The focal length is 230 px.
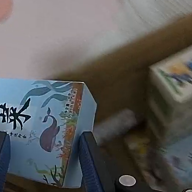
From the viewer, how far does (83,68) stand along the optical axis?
0.798ft

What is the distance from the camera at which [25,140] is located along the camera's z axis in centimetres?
11.6

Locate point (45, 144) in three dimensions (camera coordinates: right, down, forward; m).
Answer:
(-0.025, 0.025, 0.112)

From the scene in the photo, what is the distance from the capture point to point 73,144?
11.0 cm

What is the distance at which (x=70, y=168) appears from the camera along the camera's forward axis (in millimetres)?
109

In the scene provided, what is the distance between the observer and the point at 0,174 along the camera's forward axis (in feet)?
0.268

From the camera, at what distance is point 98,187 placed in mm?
78

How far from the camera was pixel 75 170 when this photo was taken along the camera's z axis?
11.4cm

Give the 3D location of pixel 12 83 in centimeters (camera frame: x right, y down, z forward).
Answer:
(-5.1, -0.7, 13.2)

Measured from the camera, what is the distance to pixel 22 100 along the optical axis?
0.126 meters

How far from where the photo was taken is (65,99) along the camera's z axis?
120mm

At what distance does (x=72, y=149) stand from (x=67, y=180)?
0.016 meters

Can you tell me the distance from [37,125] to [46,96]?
17 millimetres

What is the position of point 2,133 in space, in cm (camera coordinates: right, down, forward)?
(-4.5, 1.9, 10.3)
